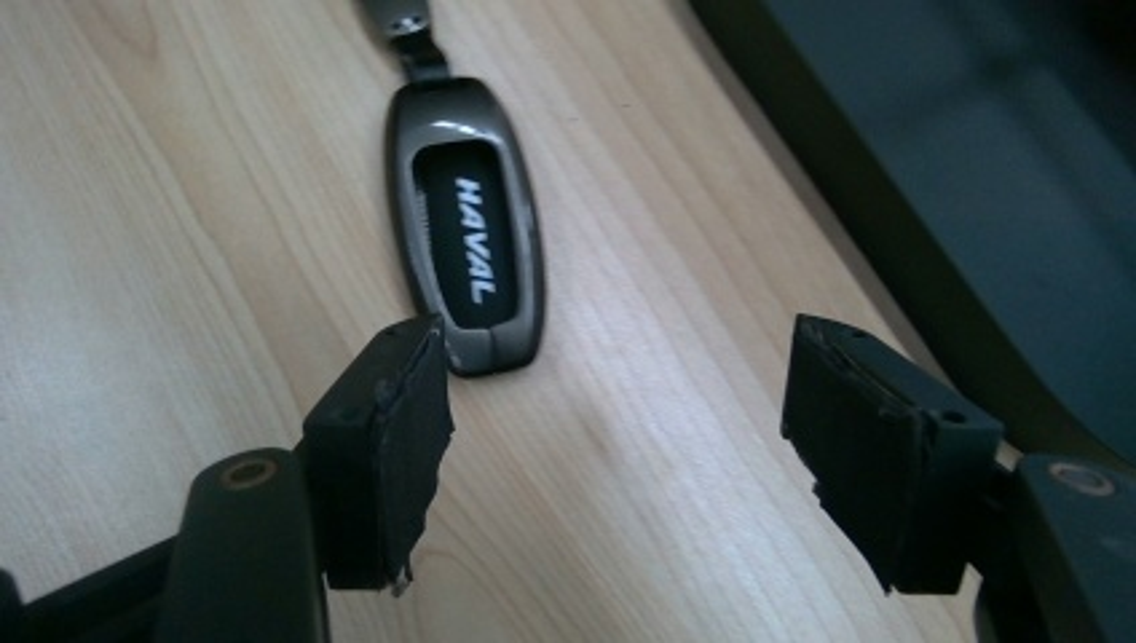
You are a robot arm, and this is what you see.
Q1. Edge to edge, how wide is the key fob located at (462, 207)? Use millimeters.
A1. 39 millimeters

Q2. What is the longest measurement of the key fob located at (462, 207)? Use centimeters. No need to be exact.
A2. 9 centimeters

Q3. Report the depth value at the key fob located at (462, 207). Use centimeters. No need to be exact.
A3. 17 centimeters

